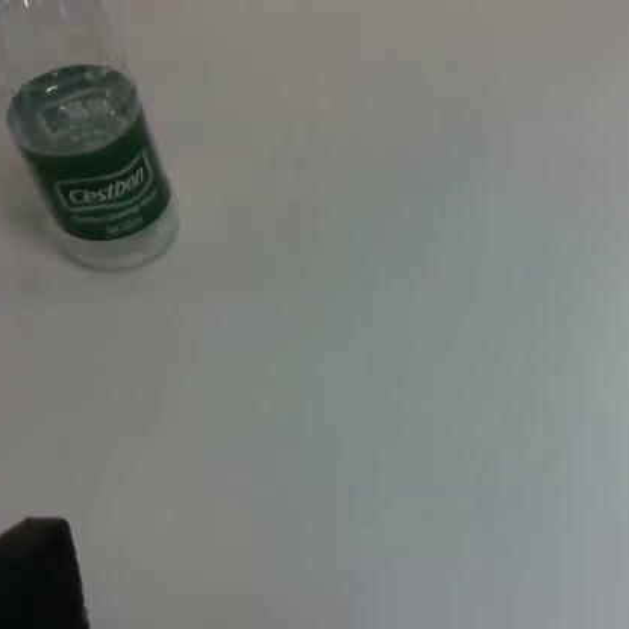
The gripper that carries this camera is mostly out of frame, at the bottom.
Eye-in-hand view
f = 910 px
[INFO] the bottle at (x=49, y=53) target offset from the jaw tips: 14.4 cm left / 5.2 cm up / 24.9 cm forward
